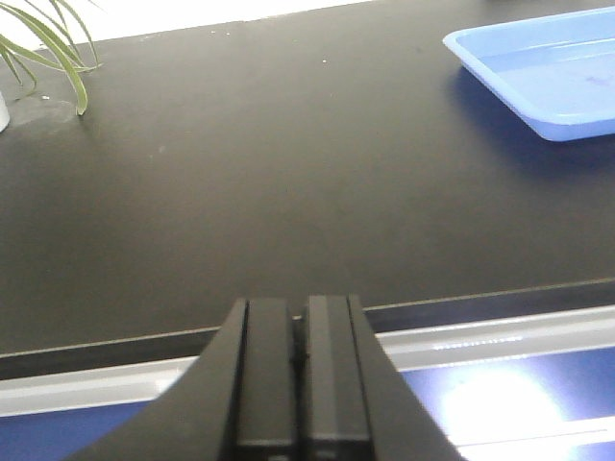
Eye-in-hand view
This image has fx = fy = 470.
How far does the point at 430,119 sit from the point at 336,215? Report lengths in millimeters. 164
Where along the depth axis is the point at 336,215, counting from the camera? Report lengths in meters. 0.353
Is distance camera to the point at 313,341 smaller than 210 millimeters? yep
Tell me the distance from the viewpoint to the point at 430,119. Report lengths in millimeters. 449
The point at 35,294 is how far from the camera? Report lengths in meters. 0.334
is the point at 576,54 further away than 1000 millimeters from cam nope
